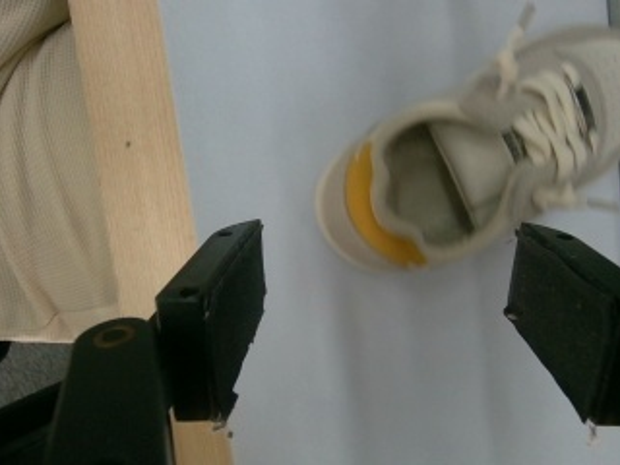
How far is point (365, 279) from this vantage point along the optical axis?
206 millimetres

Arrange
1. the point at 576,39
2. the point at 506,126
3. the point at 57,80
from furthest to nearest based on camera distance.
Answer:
the point at 57,80, the point at 576,39, the point at 506,126

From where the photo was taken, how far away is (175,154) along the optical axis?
0.703ft

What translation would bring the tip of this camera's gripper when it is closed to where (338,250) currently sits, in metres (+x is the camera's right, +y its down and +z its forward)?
(-0.005, 0.002, 0.090)

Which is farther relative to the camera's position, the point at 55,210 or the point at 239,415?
the point at 55,210

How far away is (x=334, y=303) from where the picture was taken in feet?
0.677

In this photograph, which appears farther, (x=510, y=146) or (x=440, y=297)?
(x=440, y=297)

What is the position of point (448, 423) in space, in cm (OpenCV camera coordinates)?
(7.3, 10.0, 21.5)

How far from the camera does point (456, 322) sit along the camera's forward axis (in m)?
0.210

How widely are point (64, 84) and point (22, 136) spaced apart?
3.9 centimetres

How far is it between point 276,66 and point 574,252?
6.12 inches

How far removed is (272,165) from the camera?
19.9 centimetres

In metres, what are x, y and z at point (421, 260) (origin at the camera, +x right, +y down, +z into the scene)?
(0.043, 0.011, 0.161)

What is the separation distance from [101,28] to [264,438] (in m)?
0.215

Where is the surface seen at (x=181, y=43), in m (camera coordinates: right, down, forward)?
(-0.057, -0.084, 0.193)

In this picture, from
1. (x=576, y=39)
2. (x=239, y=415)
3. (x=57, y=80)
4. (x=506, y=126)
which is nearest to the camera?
(x=506, y=126)

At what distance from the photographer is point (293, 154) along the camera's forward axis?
0.199m

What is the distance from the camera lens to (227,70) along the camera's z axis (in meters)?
0.194

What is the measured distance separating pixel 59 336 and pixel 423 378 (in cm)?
25.8

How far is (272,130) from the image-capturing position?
0.648ft

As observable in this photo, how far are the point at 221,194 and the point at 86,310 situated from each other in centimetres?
16.8

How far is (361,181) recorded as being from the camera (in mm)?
155

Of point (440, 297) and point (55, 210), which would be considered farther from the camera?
point (55, 210)

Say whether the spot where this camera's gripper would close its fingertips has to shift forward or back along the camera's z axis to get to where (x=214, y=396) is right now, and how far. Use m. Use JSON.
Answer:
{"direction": "back", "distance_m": 0.035}

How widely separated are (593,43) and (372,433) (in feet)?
0.685

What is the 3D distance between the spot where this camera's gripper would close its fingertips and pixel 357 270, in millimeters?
95

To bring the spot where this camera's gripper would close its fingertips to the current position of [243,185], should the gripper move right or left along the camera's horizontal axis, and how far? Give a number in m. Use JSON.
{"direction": "left", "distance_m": 0.049}
